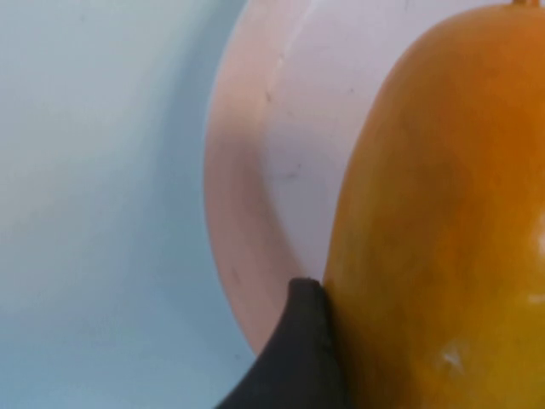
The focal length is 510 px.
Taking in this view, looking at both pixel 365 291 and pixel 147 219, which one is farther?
pixel 147 219

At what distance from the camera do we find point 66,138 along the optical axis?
0.197 metres

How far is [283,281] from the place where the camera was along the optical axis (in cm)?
18.6

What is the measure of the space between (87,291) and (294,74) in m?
0.113

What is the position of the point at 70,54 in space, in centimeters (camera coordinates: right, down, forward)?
(-7.5, -5.9, 19.4)

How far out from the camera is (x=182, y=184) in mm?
189

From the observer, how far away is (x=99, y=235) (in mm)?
196

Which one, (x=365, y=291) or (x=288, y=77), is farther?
(x=288, y=77)

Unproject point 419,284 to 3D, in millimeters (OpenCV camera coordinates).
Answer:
(22, 11, 76)

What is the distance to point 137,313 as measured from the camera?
195 millimetres

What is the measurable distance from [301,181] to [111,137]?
0.073 metres

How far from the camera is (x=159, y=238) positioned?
0.630 ft

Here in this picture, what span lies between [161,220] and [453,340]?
0.447 feet

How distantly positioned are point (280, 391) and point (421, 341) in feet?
0.075

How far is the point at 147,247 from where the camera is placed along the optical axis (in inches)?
7.60

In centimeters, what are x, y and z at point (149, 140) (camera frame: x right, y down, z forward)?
(-4.4, -2.6, 19.0)

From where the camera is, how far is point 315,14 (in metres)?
0.178

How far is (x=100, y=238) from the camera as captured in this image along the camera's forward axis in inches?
7.73

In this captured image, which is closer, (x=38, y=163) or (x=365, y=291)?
(x=365, y=291)

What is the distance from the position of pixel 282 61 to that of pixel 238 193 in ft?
0.162

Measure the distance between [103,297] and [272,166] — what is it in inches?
3.23
